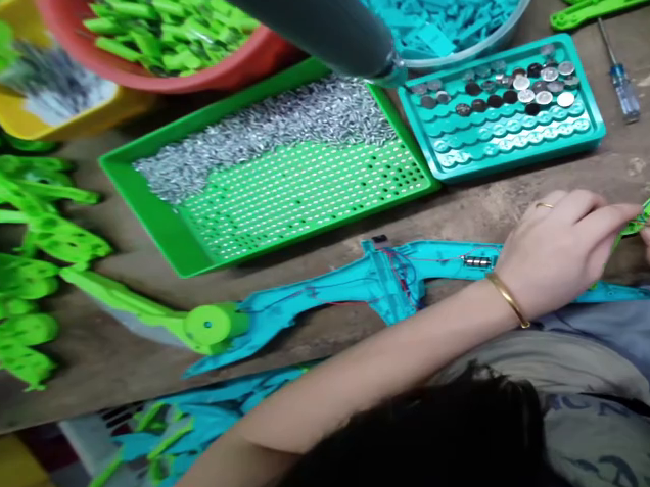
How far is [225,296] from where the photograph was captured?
0.430 metres

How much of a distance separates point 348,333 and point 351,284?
0.236ft

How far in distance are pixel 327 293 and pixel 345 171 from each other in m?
0.144

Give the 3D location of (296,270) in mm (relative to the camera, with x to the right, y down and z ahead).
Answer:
(-23, 33, 373)

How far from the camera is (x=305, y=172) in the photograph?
33.2cm

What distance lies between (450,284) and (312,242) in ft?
0.450

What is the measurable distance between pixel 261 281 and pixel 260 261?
2.6cm

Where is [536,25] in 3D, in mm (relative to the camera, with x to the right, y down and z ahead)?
(139, -222, 205)

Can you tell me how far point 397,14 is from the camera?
221 millimetres

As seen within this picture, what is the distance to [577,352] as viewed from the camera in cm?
26.3

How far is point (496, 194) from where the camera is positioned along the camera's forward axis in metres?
0.243

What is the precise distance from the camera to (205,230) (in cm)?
40.7

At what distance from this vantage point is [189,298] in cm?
45.5

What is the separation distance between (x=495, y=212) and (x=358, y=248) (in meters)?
0.134

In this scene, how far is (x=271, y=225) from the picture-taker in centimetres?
36.4

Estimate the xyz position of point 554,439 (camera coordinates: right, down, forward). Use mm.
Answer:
(126, 165, 167)

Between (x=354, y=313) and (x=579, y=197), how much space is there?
0.827 ft

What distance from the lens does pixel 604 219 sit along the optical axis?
145 mm
